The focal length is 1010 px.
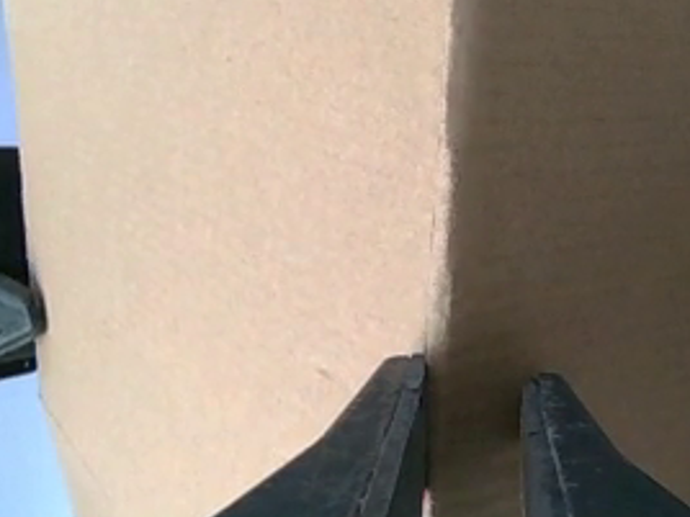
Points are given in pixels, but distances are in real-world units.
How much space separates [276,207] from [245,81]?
2.4cm

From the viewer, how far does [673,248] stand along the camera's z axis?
0.159m

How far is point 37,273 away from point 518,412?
24.8 centimetres

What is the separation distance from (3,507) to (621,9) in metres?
0.905

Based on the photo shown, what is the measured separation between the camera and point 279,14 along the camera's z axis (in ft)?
0.564

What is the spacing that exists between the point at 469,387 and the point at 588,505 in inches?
2.14

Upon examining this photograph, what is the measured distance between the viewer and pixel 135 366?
273 millimetres

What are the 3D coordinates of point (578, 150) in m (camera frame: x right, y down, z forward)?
(0.034, -0.016, 0.143)

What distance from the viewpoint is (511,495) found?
0.499ft

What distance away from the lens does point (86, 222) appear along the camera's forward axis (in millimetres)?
296

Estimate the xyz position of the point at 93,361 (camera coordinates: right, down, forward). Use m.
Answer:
(-0.073, 0.030, 0.310)

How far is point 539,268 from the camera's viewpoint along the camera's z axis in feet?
0.473

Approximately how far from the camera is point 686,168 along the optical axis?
15.7cm

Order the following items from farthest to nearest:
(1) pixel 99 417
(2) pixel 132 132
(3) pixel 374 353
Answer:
(1) pixel 99 417
(2) pixel 132 132
(3) pixel 374 353

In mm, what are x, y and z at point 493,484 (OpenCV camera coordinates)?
(22, 34, 149)

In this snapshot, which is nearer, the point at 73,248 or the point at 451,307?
the point at 451,307

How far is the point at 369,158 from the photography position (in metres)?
0.150

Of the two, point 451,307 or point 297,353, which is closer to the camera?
point 451,307

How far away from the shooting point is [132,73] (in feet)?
0.802

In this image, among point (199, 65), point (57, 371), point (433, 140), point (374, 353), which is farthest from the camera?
point (57, 371)

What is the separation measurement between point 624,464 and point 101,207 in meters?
0.207

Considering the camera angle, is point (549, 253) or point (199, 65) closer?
point (549, 253)

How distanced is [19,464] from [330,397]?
0.832 m
